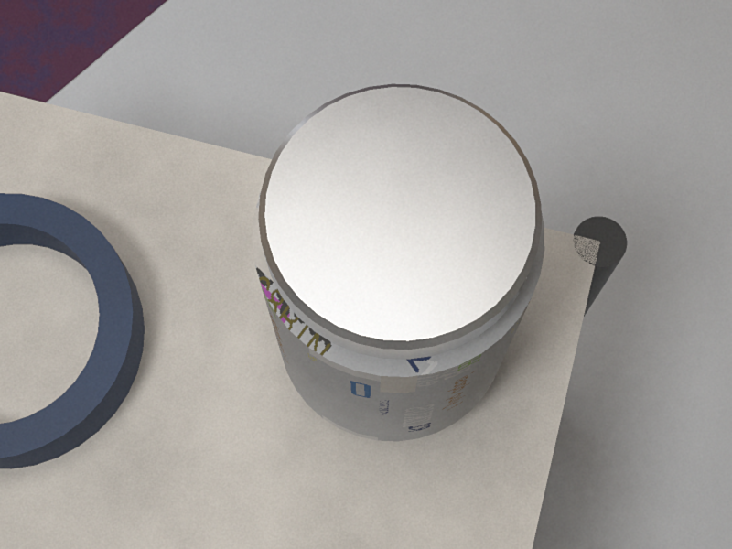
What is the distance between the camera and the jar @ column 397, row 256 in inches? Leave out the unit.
13

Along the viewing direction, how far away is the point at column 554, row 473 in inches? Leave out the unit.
28

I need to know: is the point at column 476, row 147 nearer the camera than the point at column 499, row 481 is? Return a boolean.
true

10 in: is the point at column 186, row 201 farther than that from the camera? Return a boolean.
true

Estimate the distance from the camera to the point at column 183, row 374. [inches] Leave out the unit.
18

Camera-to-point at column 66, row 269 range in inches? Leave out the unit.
18

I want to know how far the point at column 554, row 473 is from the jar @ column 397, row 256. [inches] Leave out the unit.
17

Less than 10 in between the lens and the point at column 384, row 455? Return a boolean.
false

